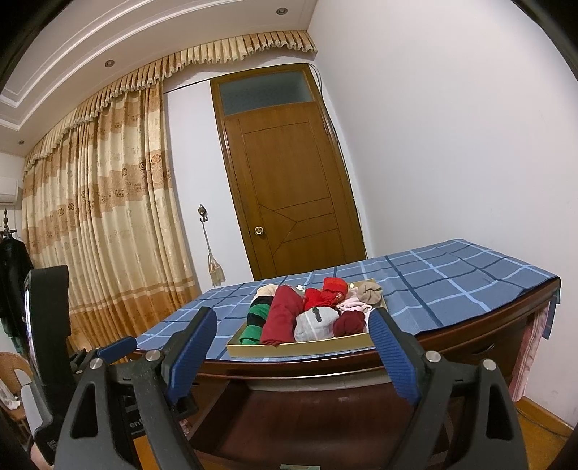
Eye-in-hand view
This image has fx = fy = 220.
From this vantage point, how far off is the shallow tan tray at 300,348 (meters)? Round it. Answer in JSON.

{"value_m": 0.35}

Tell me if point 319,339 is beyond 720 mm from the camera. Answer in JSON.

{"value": false}

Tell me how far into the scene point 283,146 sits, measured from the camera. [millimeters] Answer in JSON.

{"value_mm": 1576}

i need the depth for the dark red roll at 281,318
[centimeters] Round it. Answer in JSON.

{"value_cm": 40}

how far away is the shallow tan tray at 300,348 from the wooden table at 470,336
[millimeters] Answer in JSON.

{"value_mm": 313}

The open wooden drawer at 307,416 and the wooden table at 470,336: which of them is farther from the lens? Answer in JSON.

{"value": "open wooden drawer"}

